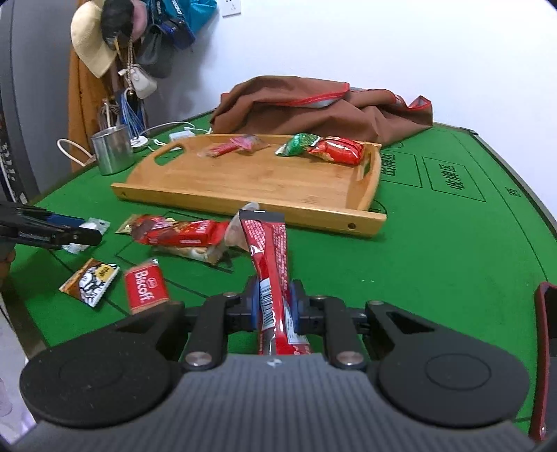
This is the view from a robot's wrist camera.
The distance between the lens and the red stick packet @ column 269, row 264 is 145 millimetres.
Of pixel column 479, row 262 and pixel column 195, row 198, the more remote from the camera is pixel column 195, row 198.
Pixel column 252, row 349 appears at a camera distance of 155 millimetres.
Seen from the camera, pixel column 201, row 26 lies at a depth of 830 millimetres.
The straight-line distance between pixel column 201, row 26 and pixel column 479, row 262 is 1184 millimetres.
